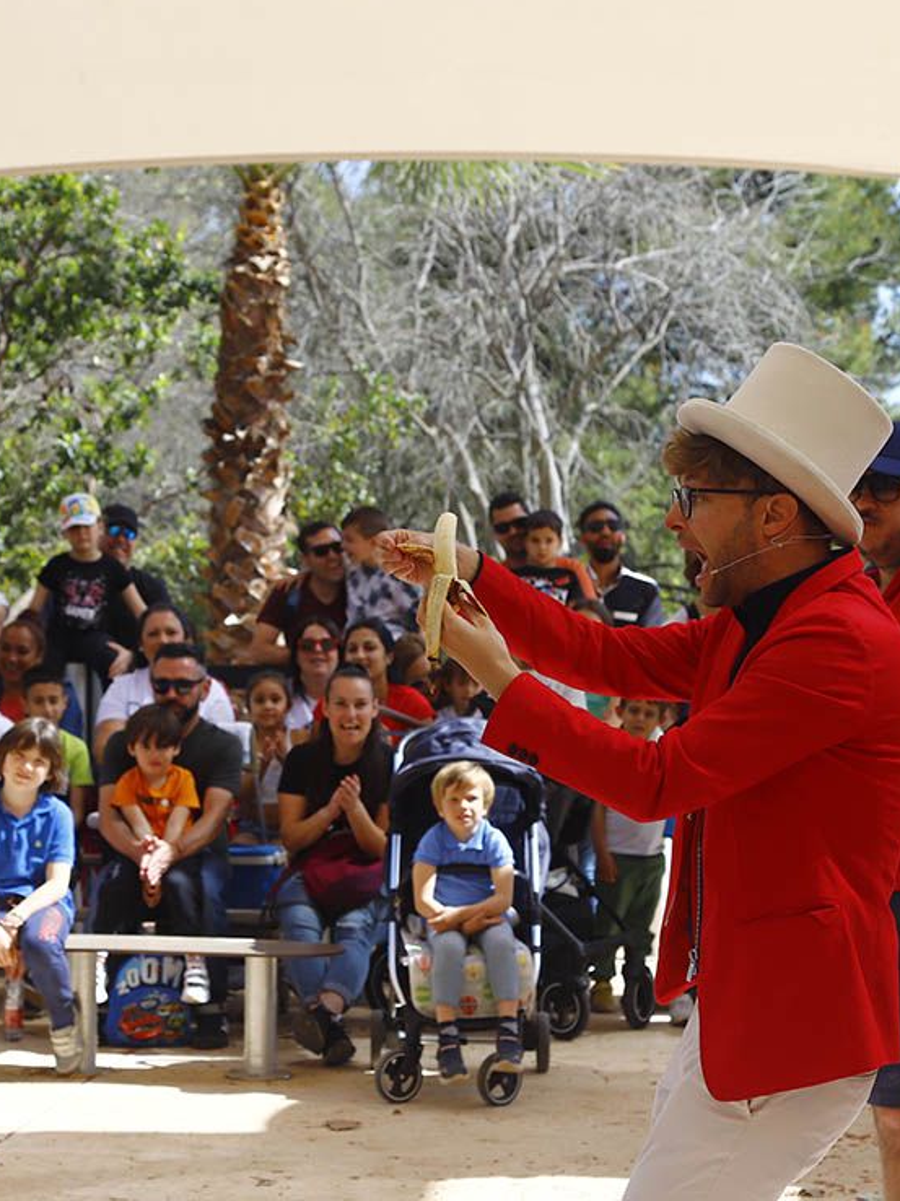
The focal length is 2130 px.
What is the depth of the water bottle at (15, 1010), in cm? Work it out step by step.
Endpoints: (14, 978), (13, 1042)
Actual size ≈ 22.9 cm
Size in the image = √((14 − 13)² + (1042 − 978)²) = 64 px
Depth = focal length × actual size / size in the image = 2130 × 22.9 / 64 = 762.1 cm
